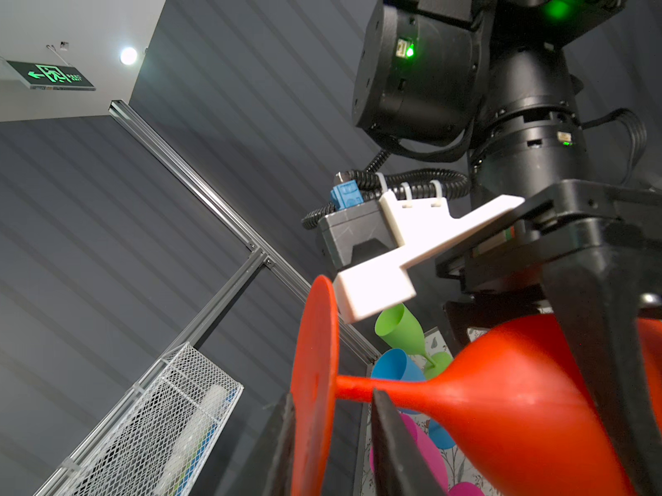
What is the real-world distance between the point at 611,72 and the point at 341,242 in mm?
658

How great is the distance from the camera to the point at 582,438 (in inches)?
3.53

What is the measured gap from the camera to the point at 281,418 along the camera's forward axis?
7.9cm

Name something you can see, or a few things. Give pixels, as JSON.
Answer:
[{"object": "green exit sign", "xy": [50, 75]}]

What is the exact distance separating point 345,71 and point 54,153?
23.15 inches

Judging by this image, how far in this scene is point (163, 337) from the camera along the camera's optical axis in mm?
500

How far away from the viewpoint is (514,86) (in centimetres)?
15.0

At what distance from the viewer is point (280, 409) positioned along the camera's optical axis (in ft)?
0.27

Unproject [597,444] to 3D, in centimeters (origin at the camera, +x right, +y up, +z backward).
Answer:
(8.6, -5.9, -8.9)

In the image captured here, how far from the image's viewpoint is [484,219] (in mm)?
120

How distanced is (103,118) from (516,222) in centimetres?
88.2

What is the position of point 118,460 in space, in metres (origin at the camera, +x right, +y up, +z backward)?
(-0.248, -0.231, -0.324)

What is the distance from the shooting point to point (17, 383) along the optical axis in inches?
13.75

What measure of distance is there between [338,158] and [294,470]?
2.013 ft

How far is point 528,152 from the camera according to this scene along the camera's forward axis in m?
0.14

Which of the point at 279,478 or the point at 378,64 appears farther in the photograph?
the point at 378,64

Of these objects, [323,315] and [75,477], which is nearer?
[323,315]

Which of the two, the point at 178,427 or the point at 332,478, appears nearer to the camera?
the point at 178,427
